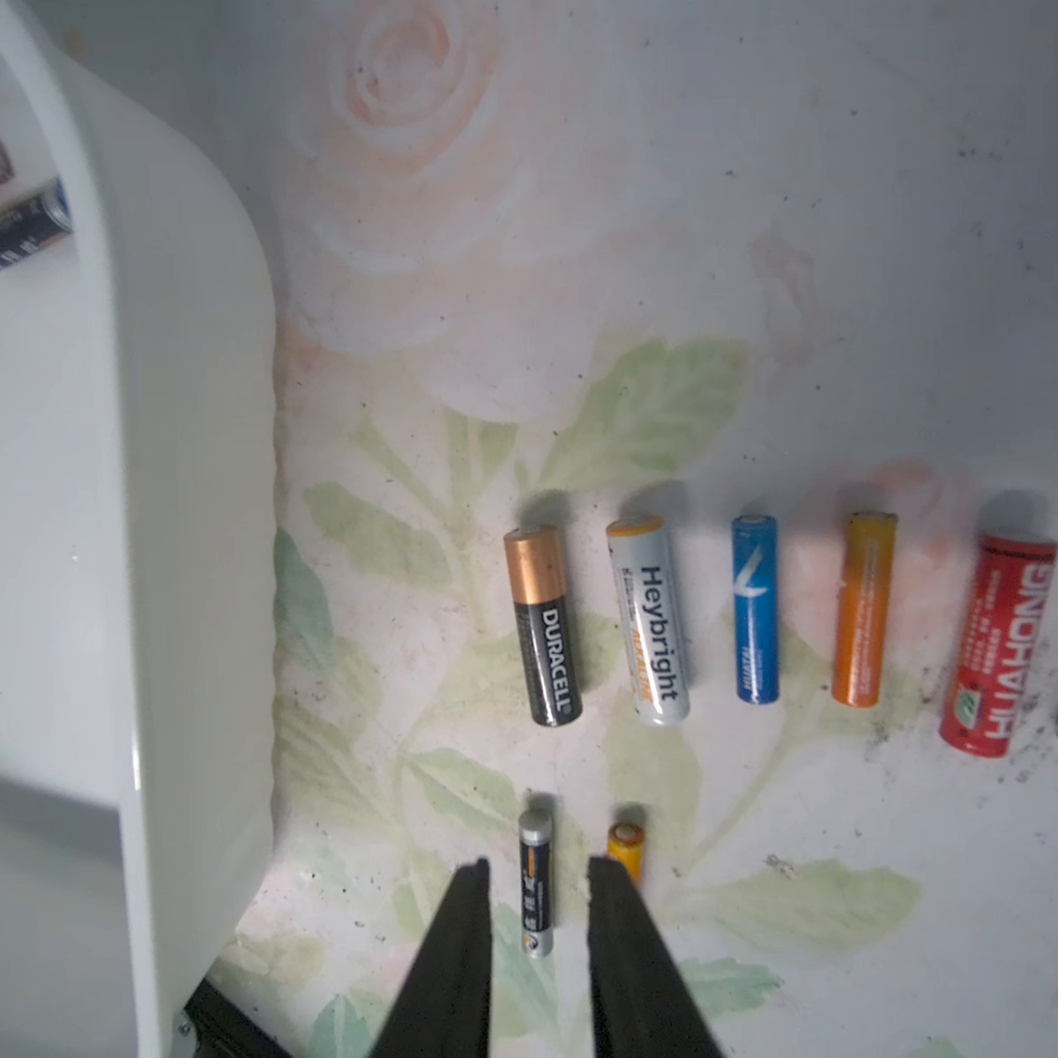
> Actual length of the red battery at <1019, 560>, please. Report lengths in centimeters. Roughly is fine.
5
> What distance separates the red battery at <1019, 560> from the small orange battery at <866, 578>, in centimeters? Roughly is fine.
3
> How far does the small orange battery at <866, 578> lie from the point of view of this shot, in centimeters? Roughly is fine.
14
